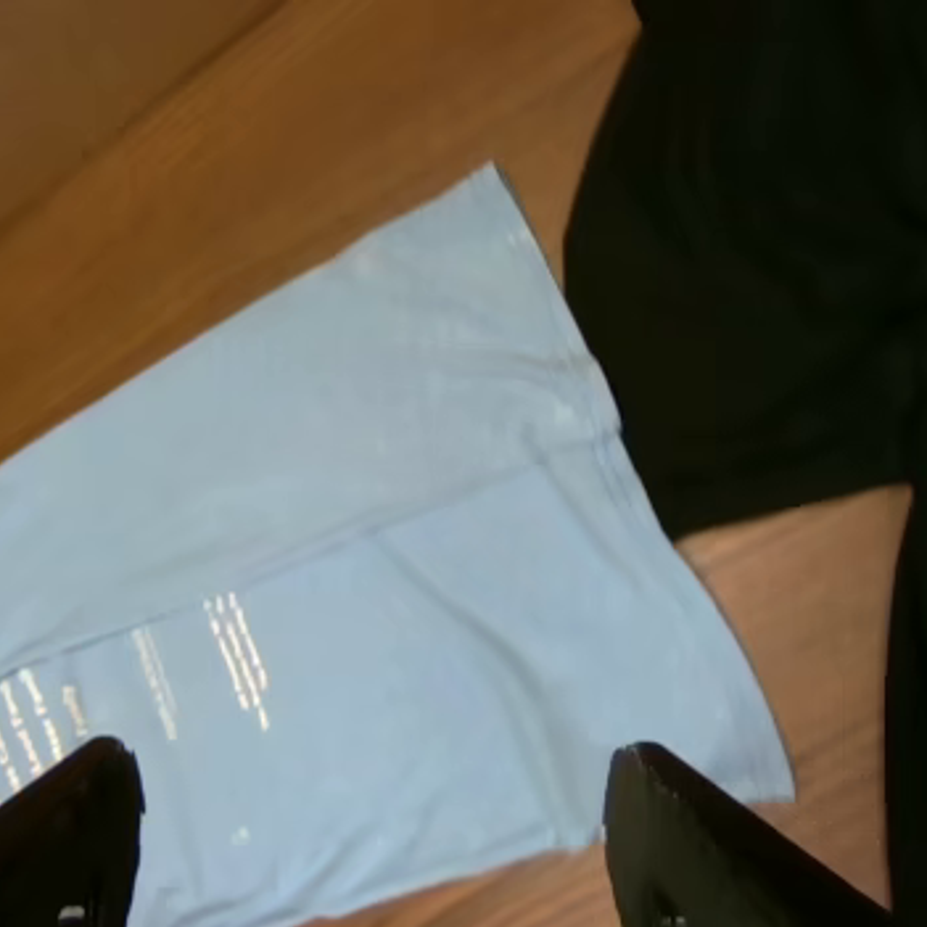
Going by the image alone, is the black garment at (896, 278) on the right or the left of the light blue T-shirt at (315, 577)? Answer: Right.
Does the gripper overshoot the light blue T-shirt at (315, 577) with its fingertips when it advances 0.15m in its pointing direction? (yes/no) Answer: No.
Image question: is the light blue T-shirt at (315, 577) up or down from the black garment at (896, 278)? Answer: Down.
